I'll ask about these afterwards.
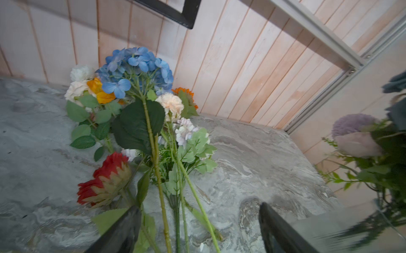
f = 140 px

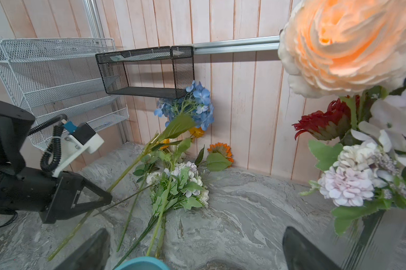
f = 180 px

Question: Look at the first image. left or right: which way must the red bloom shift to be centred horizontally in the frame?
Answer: right

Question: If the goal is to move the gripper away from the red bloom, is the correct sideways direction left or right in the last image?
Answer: left

